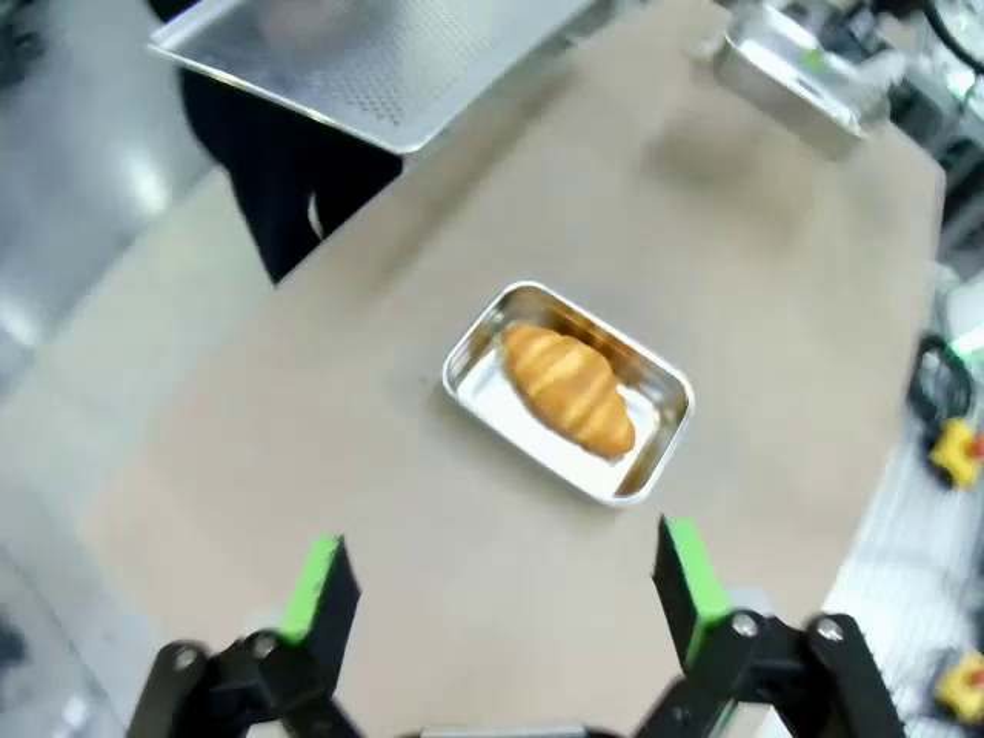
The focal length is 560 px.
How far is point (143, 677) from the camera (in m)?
1.078
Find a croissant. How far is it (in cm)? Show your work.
Position in the image: (565, 383)
Opposite edges: (505, 349), (633, 424)
Size in pixels = sqrt((633 - 505)^2 + (424 - 349)^2) = 148 px
Physical size ≈ 12.5 cm
Depth = focal length * physical size / size in pixels = 560 * 12.5 / 148 = 47.3 cm
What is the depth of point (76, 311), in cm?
144.2
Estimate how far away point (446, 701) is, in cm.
37.7
